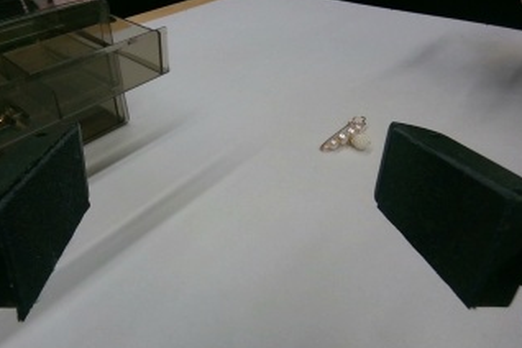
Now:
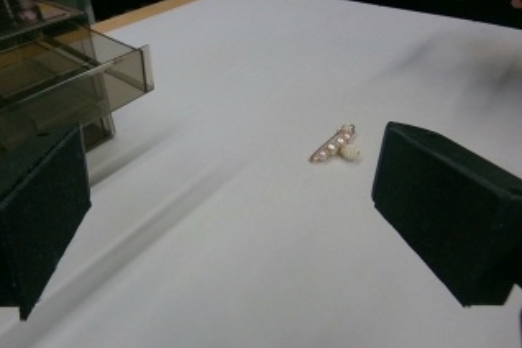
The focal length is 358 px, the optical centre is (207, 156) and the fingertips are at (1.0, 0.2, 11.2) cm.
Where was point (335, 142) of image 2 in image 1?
[346, 132]
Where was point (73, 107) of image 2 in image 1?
[88, 91]
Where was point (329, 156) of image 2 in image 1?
[339, 145]
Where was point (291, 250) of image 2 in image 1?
[300, 232]
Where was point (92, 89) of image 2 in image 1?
[108, 73]
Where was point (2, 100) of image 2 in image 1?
[23, 73]
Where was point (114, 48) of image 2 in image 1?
[130, 29]
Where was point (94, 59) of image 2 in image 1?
[111, 44]
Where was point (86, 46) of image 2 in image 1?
[103, 32]
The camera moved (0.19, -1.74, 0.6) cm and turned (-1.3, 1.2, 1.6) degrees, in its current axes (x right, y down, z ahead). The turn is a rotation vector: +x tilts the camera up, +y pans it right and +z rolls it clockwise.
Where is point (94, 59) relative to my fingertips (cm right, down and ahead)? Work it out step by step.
In image 1: (111, 44)
Lens distortion: small
Without the rotation = (111, 44) rotated by (1.3, -1.2, -1.6) degrees = (99, 37)
Disparity in y = 37 - 59 = -22 px
Pixels from centre = 37 - 156 = -119 px
Depth = (focal length · move down - pixels from centre · move ahead) / disparity = (358 · (-1.74) - (-119) · 0.6) / (-22) = (-622.92 - (-71.4)) / (-22) = -551.52 / (-22) = 25.1 cm
Right of the camera = (x - centre x) · depth / focal length = (94 - 207) · 25.1 / 358 = -7.9 cm
Down from the camera = (y - centre y) · depth / focal length = (59 - 156) · 25.1 / 358 = -6.8 cm
Offset = (right, down, depth) - fingertips = (-7.9, -6.8, 25.1) - (1.0, 0.2, 11.2) = (-8.9, -7.0, 13.9) cm
Between the fingers? no
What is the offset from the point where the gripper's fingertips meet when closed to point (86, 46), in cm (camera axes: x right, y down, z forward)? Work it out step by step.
In image 1: (103, 32)
Lens distortion: small
Without the rotation = (103, 32) rotated by (1.3, -1.2, -1.6) degrees = (90, 25)
Disparity in y = 25 - 46 = -21 px
Pixels from centre = 25 - 156 = -131 px
Depth = (focal length · move down - pixels from centre · move ahead) / disparity = (358 · (-1.74) - (-131) · 0.6) / (-21) = (-622.92 - (-78.6)) / (-21) = -544.32 / (-21) = 25.9 cm
Right of the camera = (x - centre x) · depth / focal length = (86 - 207) · 25.9 / 358 = -8.8 cm
Down from the camera = (y - centre y) · depth / focal length = (46 - 156) · 25.9 / 358 = -8.0 cm
Offset = (right, down, depth) - fingertips = (-8.8, -8.0, 25.9) - (1.0, 0.2, 11.2) = (-9.8, -8.2, 14.7) cm
Between the fingers? no
